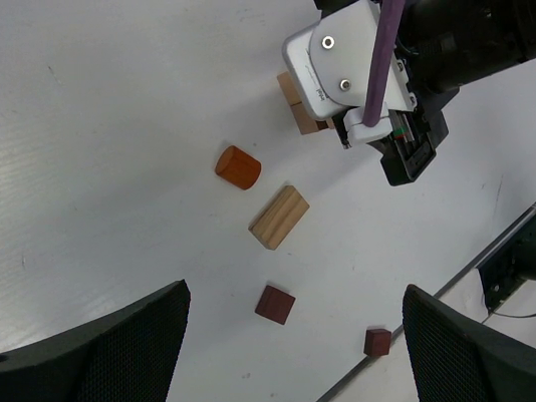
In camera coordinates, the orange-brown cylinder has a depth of 33.4 cm.
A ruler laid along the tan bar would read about 6.2 cm.
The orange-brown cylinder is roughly 3.9 cm across.
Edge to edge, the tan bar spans 3.3 cm.
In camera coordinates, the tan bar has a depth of 37.5 cm.
